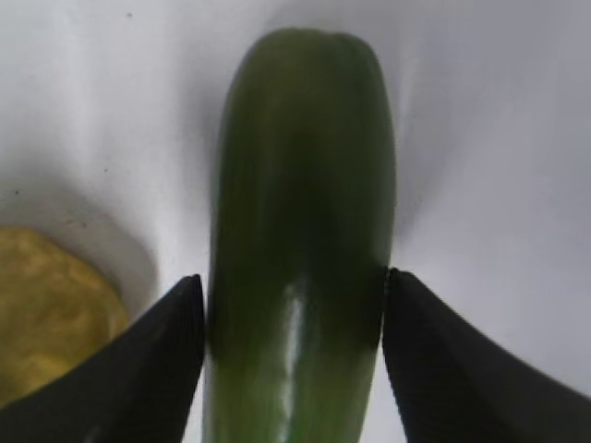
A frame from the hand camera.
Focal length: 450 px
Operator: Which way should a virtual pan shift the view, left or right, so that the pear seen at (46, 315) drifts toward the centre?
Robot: left
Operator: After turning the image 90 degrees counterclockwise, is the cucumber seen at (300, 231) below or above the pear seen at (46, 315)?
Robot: above
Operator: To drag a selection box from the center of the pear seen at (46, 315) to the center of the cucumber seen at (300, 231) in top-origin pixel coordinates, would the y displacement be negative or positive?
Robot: negative
